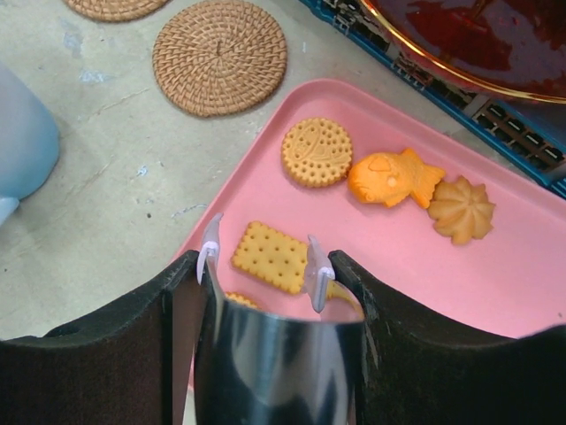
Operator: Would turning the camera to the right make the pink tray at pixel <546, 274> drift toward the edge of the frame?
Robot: no
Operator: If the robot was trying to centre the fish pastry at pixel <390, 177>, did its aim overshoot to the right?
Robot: no
